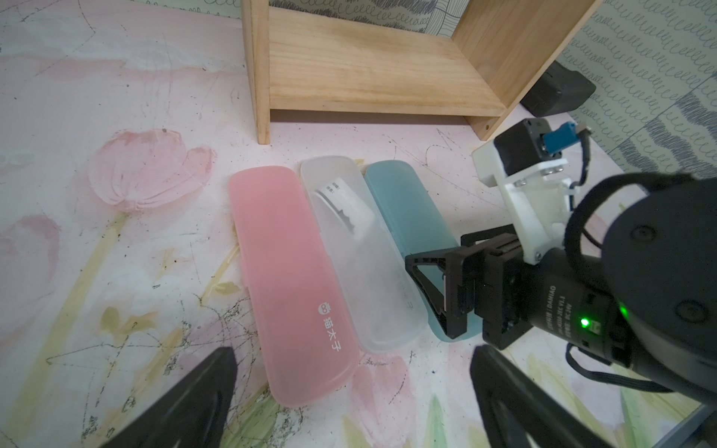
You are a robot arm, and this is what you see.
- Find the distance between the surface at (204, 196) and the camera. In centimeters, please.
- About 26.6 cm.
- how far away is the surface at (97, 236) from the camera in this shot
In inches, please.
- It's 8.7 in away.
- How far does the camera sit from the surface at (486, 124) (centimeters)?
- Close to 44.9 cm.
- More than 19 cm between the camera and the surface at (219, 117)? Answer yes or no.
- Yes
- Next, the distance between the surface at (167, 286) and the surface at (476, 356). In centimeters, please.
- They're about 23.8 cm apart.
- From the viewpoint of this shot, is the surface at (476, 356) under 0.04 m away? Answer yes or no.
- No
